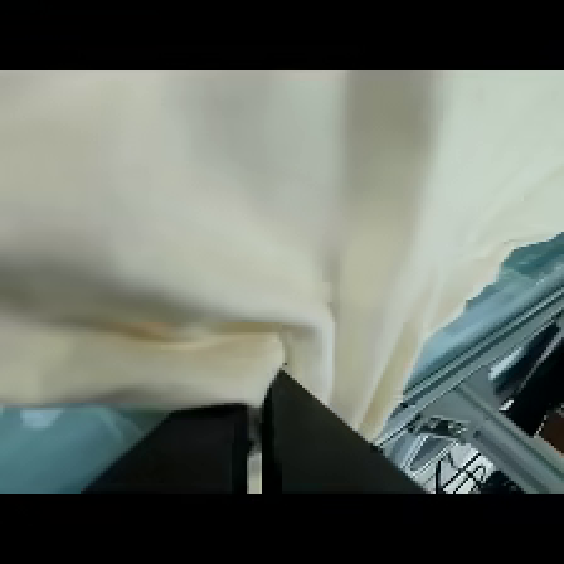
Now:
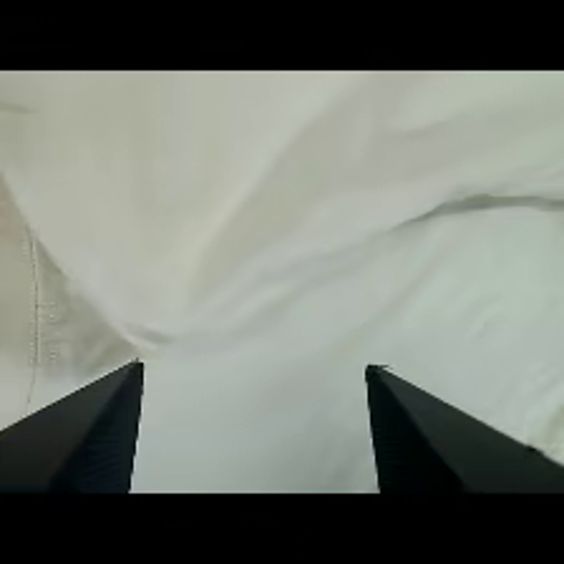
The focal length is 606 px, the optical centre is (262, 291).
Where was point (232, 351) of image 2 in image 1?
out of view
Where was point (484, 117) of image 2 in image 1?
out of view
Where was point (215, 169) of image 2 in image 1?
out of view
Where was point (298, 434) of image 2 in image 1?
out of view
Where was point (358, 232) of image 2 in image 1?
out of view
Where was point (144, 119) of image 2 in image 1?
out of view
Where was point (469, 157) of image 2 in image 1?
out of view
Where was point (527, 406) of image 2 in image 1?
out of view
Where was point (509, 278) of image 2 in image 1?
out of view
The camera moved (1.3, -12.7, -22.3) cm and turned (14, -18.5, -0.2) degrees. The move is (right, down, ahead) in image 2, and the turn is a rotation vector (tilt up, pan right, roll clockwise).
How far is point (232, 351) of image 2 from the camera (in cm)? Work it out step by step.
Match in image 1: out of view, so can't triangulate
Depth ≈ 29.2 cm
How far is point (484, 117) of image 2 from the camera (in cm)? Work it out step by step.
Match in image 1: out of view, so can't triangulate
Depth ≈ 29.7 cm
